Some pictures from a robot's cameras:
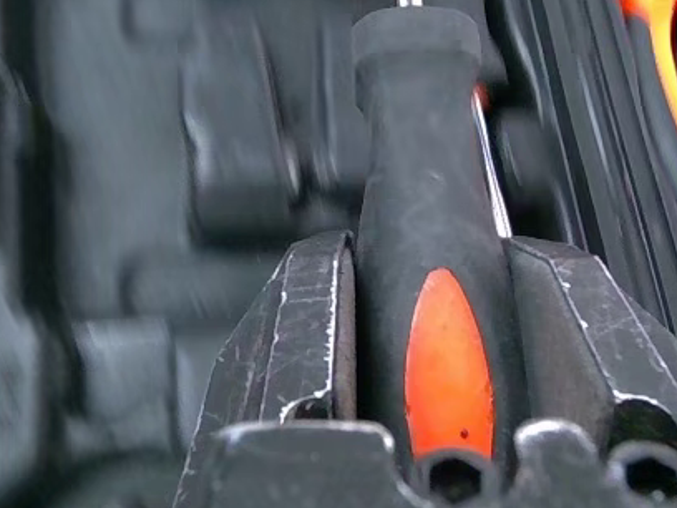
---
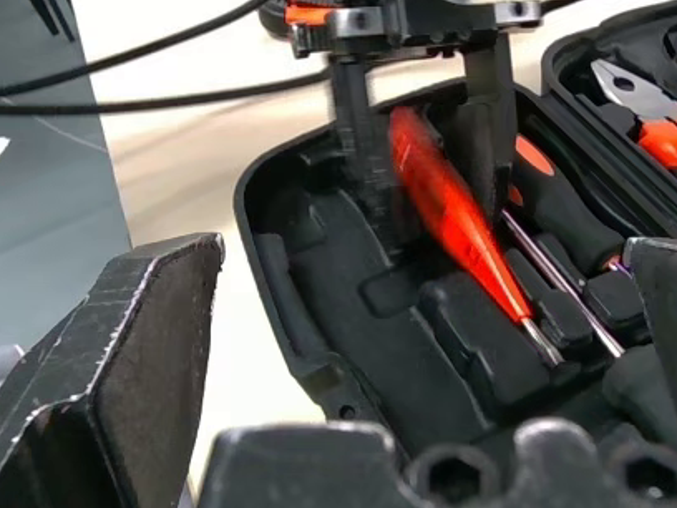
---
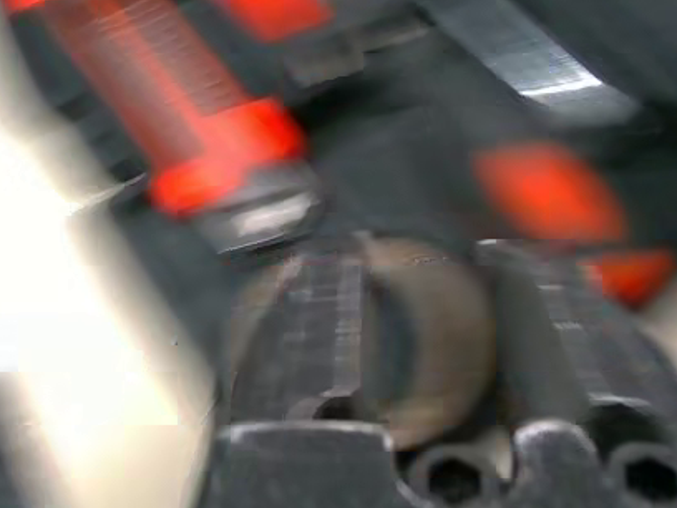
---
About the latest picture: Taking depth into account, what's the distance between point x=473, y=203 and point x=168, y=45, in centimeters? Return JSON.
{"value_cm": 10}
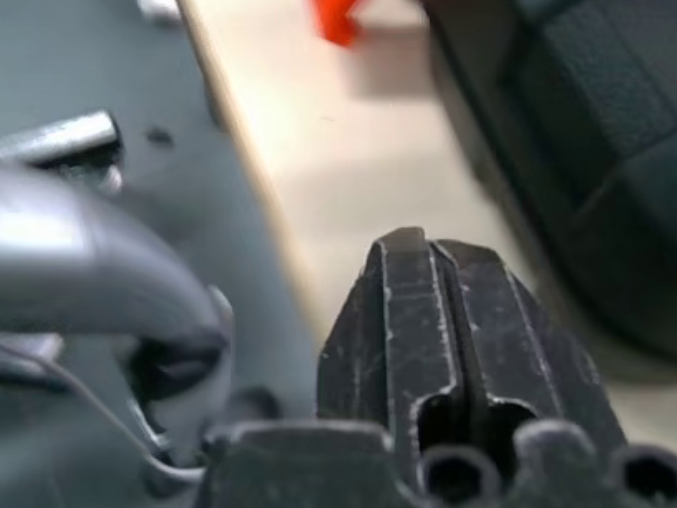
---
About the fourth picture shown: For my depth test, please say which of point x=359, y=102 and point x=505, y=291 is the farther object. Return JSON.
{"value": "point x=359, y=102"}
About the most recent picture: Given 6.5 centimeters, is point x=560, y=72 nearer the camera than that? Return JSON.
{"value": false}
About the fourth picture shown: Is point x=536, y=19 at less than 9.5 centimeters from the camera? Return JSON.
{"value": false}
